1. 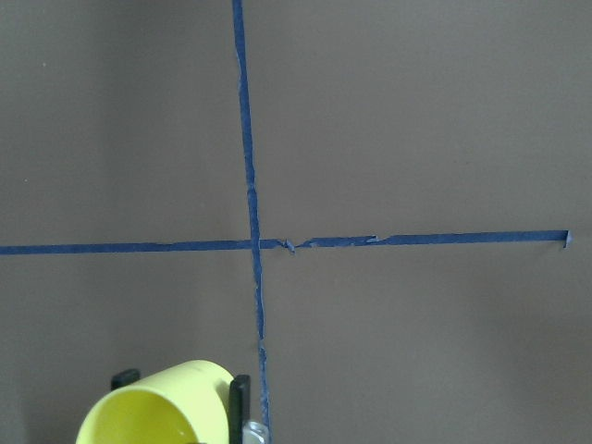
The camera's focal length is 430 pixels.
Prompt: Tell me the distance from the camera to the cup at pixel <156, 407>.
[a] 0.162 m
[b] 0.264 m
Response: [b]

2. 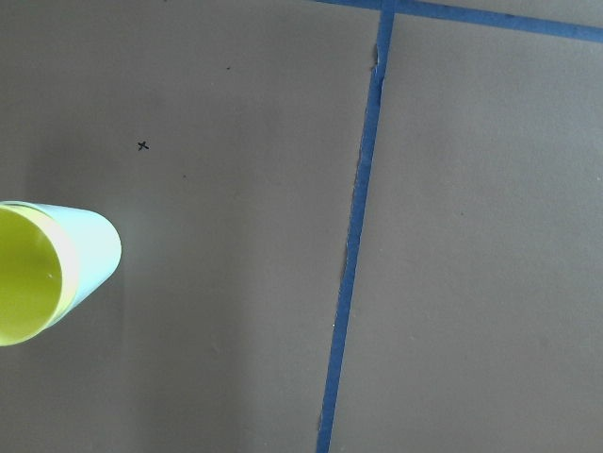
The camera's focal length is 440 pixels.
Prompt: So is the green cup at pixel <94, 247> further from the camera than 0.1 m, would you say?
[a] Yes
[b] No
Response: [a]

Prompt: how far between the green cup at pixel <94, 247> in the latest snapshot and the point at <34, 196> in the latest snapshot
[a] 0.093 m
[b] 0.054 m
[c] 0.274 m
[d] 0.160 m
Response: [a]

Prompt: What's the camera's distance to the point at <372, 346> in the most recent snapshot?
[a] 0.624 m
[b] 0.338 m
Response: [b]

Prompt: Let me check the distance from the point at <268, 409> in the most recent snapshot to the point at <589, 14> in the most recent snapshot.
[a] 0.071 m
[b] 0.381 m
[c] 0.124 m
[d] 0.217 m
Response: [b]

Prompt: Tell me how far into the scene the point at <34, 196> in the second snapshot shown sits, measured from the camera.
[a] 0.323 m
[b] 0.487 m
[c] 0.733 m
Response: [a]

